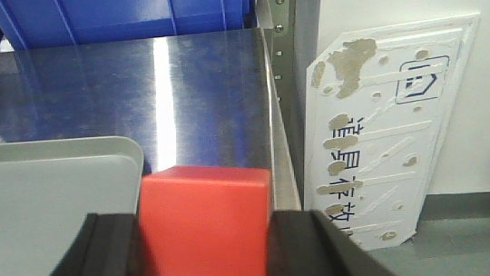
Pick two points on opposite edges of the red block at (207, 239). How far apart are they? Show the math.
Real span ≈ 3.1 cm
Endpoints: (142, 237), (266, 242)
Span in the image = √((266 − 142)² + (242 − 237)²) = 124 px
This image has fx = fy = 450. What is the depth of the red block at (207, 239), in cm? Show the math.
Depth = focal length × real span ÷ span in the image = 450 × 3.1 ÷ 124 = 11.2 cm
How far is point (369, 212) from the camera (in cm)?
115.0
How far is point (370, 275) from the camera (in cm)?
8.1
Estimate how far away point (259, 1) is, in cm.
63.6
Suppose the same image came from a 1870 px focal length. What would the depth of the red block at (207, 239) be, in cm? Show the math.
Depth = focal length × real span ÷ span in the image = 1870 × 3.1 ÷ 124 = 46.8 cm
